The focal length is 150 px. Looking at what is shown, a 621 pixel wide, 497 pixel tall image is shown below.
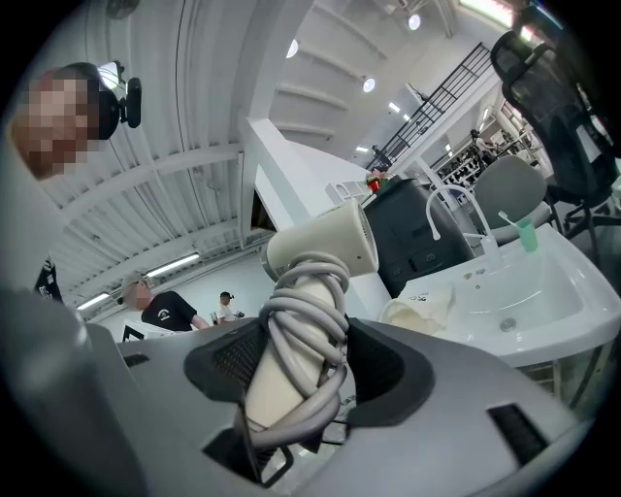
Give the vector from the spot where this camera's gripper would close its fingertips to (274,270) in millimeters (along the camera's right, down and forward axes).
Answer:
(-25, -31, 22)

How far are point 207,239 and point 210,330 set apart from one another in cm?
338.3

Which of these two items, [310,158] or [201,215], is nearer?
[201,215]

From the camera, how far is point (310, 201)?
93.8cm

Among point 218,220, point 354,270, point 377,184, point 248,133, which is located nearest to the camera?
point 354,270

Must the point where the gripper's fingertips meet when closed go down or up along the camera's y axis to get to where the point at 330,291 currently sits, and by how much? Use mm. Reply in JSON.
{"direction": "up", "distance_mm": 21}

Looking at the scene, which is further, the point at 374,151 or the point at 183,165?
the point at 374,151

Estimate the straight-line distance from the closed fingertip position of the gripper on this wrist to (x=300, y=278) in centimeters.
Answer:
3.0

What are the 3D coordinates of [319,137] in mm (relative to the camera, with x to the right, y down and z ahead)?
(379, -3984, 4649)

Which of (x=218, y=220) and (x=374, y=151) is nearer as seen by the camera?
(x=218, y=220)

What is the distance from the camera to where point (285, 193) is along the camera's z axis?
1024mm

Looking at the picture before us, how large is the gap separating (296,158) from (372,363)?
1281mm

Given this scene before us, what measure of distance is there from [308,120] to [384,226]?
5.07m

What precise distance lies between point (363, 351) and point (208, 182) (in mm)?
2528

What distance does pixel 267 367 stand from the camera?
68 mm

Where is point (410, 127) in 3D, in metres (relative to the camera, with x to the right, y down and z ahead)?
(3.780, -4.417, 3.913)

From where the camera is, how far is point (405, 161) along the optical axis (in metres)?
4.10

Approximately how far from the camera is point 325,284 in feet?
0.34

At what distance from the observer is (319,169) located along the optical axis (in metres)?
2.66

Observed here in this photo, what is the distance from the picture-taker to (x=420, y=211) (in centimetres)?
67.1

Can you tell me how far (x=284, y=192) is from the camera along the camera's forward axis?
1.02 m

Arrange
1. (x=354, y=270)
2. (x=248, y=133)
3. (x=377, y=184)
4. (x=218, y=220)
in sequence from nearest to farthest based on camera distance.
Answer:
(x=354, y=270), (x=377, y=184), (x=248, y=133), (x=218, y=220)

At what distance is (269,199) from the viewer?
6.745 ft

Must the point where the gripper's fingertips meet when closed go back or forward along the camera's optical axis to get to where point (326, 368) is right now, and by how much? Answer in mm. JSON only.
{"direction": "back", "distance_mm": 34}

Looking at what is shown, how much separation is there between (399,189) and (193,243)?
3.29 metres

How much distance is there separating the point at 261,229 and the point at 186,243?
168.8 centimetres

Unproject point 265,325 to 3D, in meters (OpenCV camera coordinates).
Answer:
(-0.029, 0.053, 0.088)
